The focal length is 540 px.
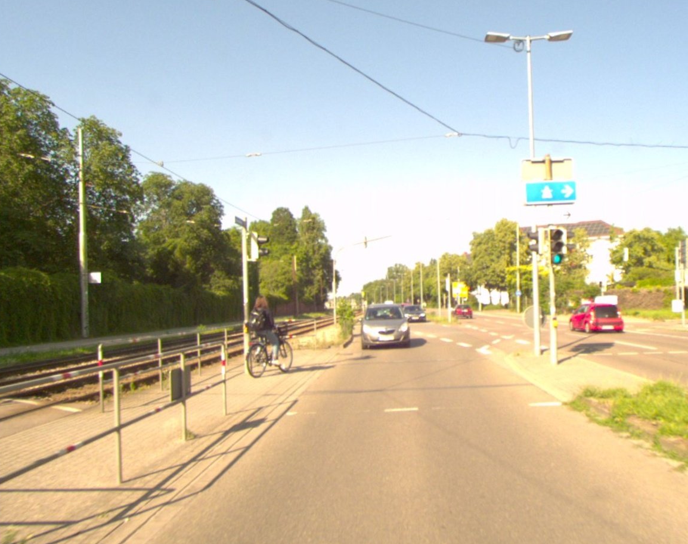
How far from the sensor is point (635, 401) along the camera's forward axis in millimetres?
7083

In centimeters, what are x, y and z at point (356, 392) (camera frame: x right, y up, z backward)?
(31, -236, -1045)

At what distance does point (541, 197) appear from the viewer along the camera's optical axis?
11.9 m

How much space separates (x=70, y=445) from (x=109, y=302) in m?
27.0

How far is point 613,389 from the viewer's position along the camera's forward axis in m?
8.89

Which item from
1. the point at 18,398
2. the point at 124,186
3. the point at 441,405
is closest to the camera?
the point at 441,405

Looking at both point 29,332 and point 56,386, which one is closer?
point 56,386

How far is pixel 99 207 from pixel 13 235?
13.8ft

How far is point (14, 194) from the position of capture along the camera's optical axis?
31135mm

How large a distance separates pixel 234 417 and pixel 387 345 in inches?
403

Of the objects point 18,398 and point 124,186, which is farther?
point 124,186

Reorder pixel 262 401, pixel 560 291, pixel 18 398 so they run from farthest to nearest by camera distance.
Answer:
pixel 560 291 > pixel 18 398 > pixel 262 401

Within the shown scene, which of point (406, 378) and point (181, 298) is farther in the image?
point (181, 298)

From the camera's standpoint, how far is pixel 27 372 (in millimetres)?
15698

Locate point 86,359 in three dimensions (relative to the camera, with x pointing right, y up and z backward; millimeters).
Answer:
(-8579, -3083, -19780)

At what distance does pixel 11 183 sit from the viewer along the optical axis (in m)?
28.6

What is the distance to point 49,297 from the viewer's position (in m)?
26.6

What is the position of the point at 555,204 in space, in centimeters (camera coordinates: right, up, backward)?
(486, 152, -1183)

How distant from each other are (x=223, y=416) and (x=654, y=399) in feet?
20.3

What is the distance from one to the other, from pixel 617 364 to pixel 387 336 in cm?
785

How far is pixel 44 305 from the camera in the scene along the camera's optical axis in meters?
26.5

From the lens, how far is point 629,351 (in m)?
15.6

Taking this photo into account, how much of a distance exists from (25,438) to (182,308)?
36.3 meters
